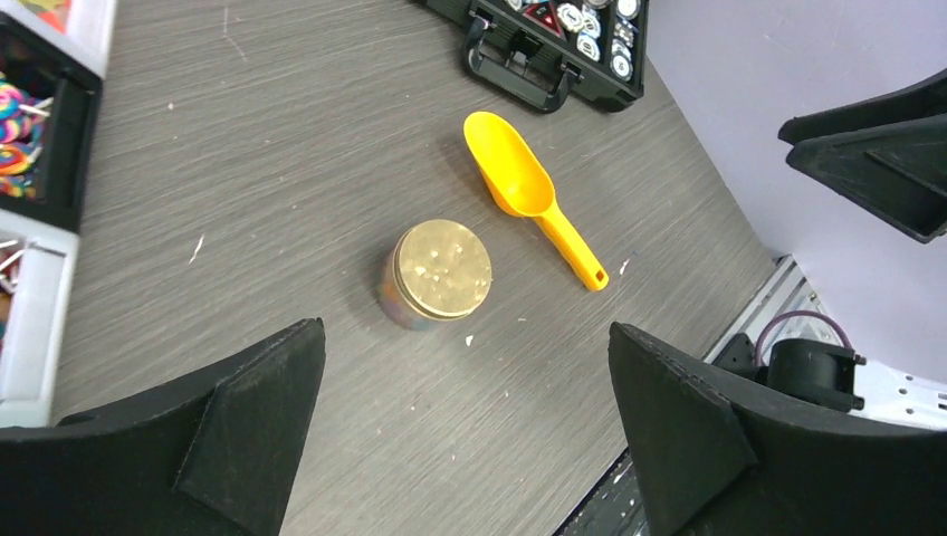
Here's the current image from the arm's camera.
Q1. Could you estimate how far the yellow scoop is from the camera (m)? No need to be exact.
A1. around 0.50 m

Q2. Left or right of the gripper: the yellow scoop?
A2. right

